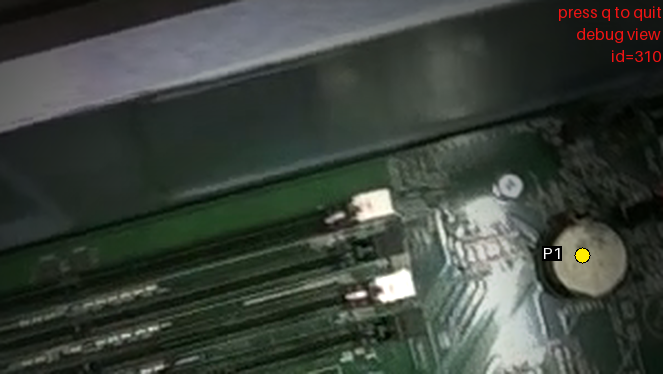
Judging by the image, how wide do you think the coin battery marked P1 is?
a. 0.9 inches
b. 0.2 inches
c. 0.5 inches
a
